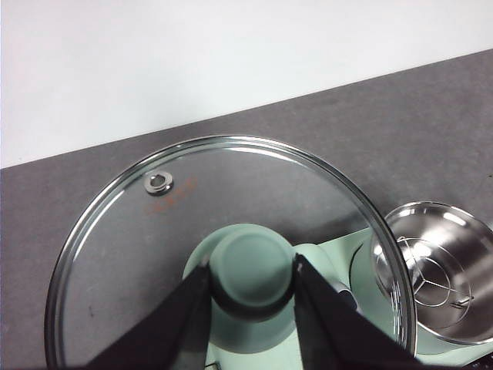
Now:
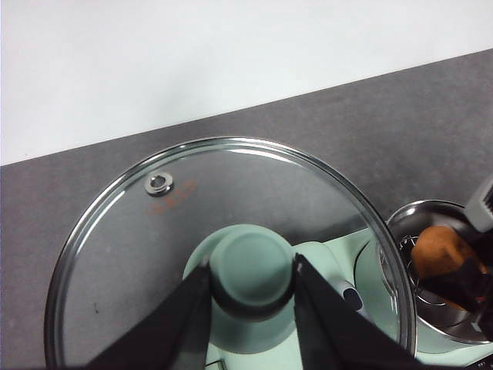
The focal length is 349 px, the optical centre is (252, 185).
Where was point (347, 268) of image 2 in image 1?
[342, 270]
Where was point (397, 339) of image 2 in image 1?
on the gripper
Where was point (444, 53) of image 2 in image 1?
[436, 56]
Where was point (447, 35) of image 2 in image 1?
[440, 38]
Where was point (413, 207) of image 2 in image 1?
[406, 209]
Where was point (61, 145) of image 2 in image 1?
[55, 149]
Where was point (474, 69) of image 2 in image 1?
[466, 71]
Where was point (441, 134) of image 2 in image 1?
[435, 136]
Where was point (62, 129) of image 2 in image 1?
[56, 133]
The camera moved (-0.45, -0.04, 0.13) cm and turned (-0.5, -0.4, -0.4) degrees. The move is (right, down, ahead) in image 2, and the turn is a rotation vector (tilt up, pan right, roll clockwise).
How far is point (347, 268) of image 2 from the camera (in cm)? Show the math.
Same point in image 1: (342, 270)
Lens distortion: small
Without the rotation = (342, 270) rotated by (0.5, 0.4, 0.4) degrees = (344, 268)
Shift in x = 344 - 347 = -3 px, too small to triangulate
Depth ≈ 46.1 cm
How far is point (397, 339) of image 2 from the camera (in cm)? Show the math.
Same point in image 1: it moves with the camera, so can't triangulate
Depth ≈ 15.5 cm
